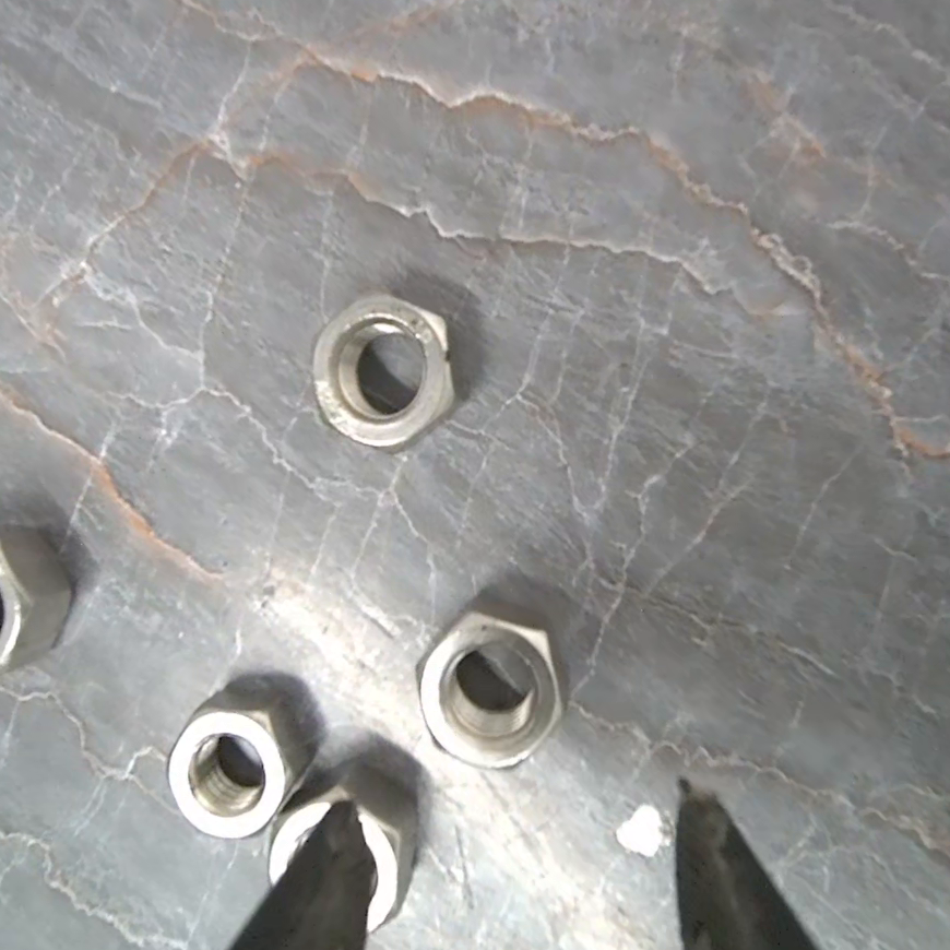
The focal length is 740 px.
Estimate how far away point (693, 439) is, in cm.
13.2
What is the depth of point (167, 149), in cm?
14.0
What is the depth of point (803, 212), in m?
0.128
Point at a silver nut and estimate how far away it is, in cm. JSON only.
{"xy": [386, 410], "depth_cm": 13.8}
